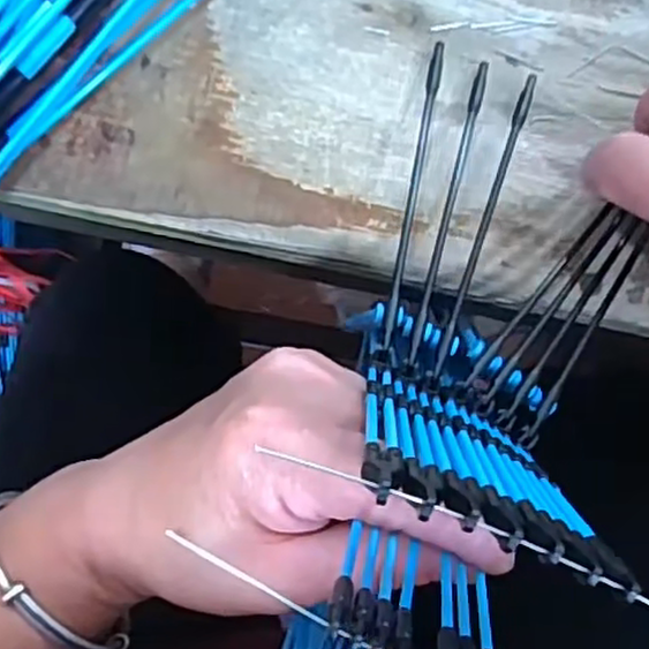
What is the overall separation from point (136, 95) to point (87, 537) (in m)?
0.149

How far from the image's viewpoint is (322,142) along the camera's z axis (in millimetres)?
288

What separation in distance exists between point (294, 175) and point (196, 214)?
0.036m

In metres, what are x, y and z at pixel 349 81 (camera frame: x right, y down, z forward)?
(0.010, -0.083, 0.291)

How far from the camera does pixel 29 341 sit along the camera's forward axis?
1.473ft

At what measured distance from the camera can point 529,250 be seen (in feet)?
0.935

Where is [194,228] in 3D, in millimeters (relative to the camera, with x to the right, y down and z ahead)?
(-43, -31, 285)

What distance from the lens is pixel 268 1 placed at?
29.2 cm

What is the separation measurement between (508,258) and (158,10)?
14.4 centimetres

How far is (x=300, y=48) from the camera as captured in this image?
0.291 metres

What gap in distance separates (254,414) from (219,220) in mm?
110

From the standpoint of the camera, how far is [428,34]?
0.293 meters

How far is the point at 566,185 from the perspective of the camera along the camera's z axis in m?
0.287

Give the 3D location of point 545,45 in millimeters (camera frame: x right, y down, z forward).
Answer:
(81, -99, 295)

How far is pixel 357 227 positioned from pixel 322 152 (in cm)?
2.8

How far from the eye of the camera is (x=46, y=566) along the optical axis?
22.3 cm

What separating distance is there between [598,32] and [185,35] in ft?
0.480

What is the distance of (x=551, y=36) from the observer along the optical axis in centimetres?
29.7
